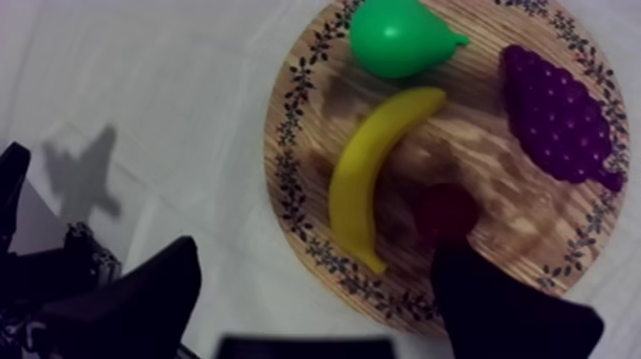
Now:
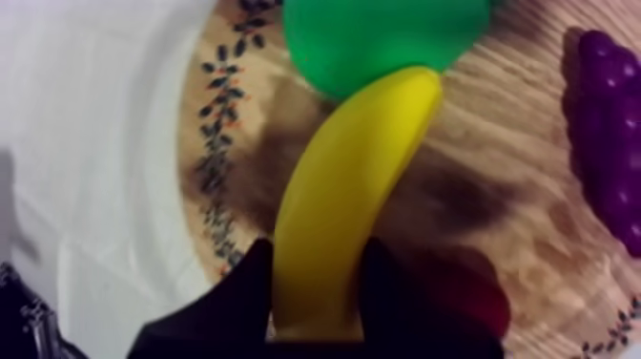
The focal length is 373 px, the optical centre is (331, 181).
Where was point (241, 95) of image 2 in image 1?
[311, 86]
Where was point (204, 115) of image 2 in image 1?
[287, 97]
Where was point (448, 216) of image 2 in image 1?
[433, 161]
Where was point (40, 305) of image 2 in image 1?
[109, 256]
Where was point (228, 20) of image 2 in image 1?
[307, 44]
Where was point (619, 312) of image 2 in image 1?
[568, 240]
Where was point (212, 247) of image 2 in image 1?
[279, 184]
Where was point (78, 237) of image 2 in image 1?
[167, 190]
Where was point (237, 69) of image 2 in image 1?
[310, 71]
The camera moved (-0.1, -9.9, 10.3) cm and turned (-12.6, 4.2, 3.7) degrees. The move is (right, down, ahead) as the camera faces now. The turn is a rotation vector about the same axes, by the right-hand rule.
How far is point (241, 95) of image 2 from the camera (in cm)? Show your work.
In image 1: (311, 86)
Lens distortion: small
Without the rotation = (311, 86) rotated by (12.6, -4.2, -3.7) degrees = (271, -7)
Disparity in y = -7 - 95 = -102 px
Pixels from centre = -7 - 181 = -188 px
Depth = (focal length * move down - pixels from centre * move ahead) / disparity = (373 * (-9.9) - (-188) * 10.3) / (-102) = (-3692.7 - (-1936.4)) / (-102) = -1756.3 / (-102) = 17.2 cm
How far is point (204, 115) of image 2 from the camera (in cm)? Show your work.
In image 1: (287, 97)
Lens distortion: too large to triangulate
Depth by eye ≈ 17.8 cm
